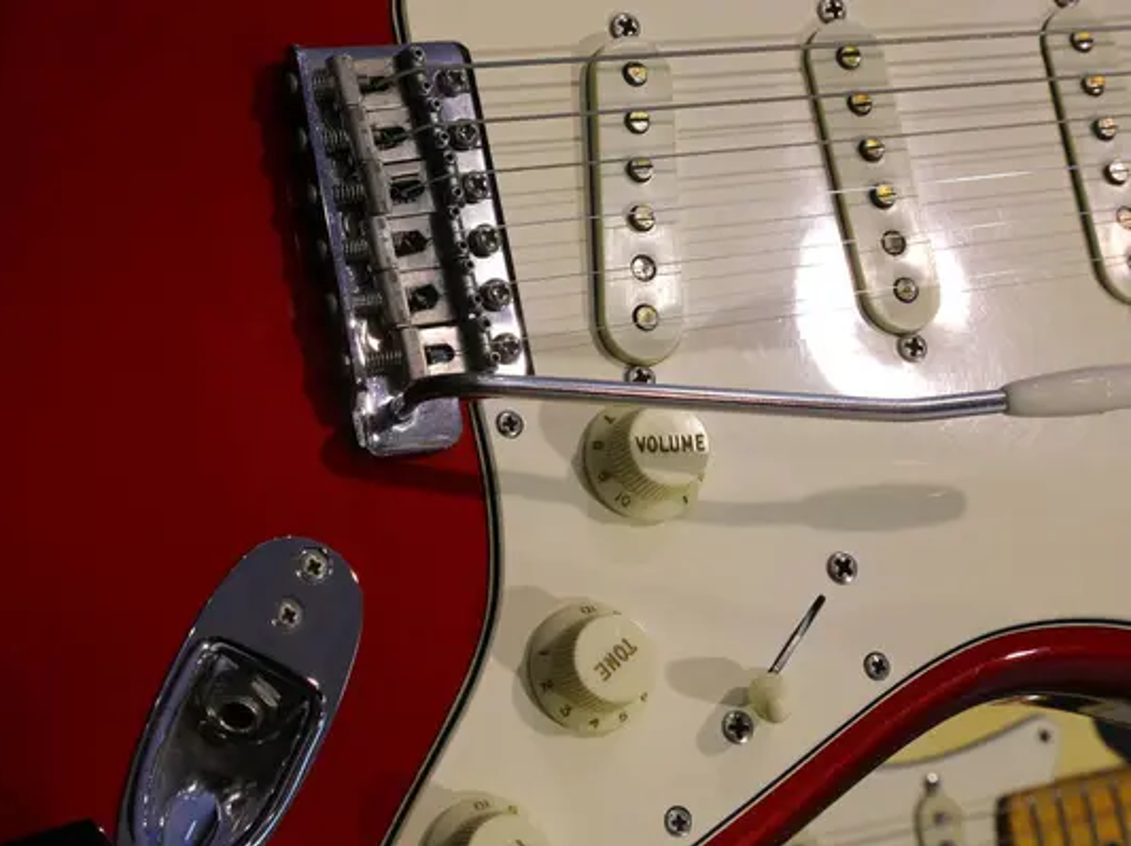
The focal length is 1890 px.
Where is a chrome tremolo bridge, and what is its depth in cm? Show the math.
Position in the image: (410, 232)
Opposite edges: (380, 49), (440, 448)
Apparent span = √((440 − 380)² + (448 − 49)²) = 403 px
Physical span ≈ 8.2 cm
Distance = focal length × physical span / apparent span = 1890 × 8.2 / 403 = 38.5 cm
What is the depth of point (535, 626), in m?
0.381
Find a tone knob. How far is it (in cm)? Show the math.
Position in the image: (590, 668)
Opposite edges: (563, 609), (618, 726)
Apparent span = √((618 − 563)² + (726 − 609)²) = 129 px
Physical span ≈ 2.5 cm
Distance = focal length × physical span / apparent span = 1890 × 2.5 / 129 = 36.6 cm
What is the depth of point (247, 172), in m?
0.382
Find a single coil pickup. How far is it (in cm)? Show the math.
Position in the image: (877, 168)
Opposite edges: (834, 22), (907, 333)
Apparent span = √((907 − 834)² + (333 − 22)²) = 319 px
Physical span ≈ 7.2 cm
Distance = focal length × physical span / apparent span = 1890 × 7.2 / 319 = 42.7 cm
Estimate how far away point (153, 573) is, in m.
0.356
